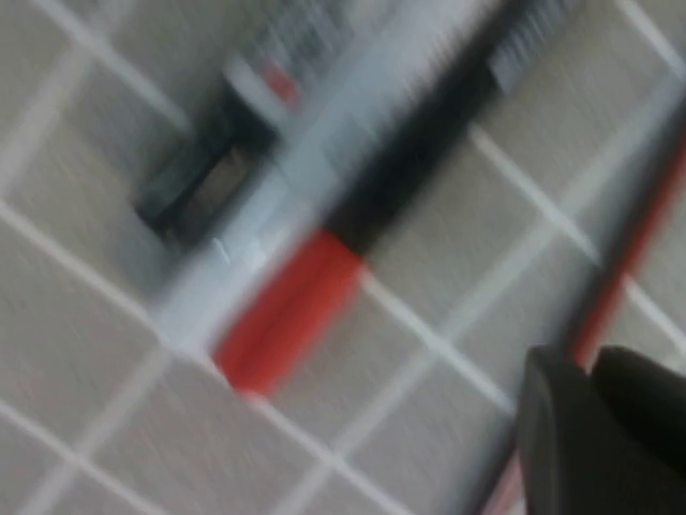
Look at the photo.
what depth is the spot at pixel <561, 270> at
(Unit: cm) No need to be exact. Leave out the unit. 16
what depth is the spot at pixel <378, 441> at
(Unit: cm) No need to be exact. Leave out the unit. 17
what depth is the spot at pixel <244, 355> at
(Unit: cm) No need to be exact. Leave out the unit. 14
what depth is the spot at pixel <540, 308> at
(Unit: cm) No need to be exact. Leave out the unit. 17
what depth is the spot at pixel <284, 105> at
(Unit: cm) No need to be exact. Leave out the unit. 13
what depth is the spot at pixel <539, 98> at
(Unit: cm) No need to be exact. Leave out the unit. 15
